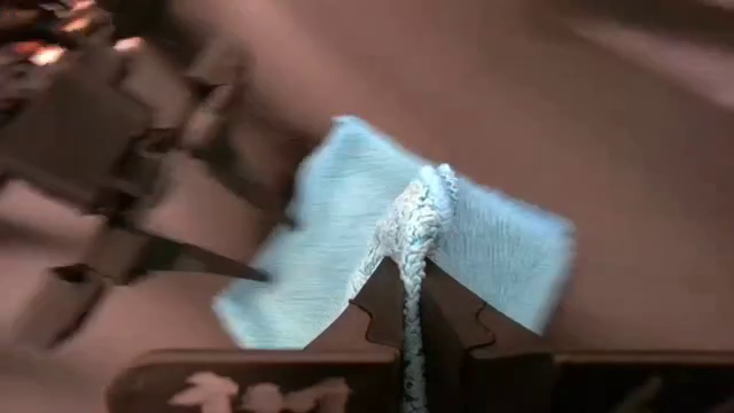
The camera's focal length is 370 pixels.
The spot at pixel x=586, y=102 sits 0.186 m from the camera.
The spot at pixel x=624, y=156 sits 0.171 m from the camera.
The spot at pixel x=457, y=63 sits 0.227 m from the camera.
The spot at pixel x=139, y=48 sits 0.424 m from the camera.
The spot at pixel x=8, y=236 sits 0.419 m from the camera.
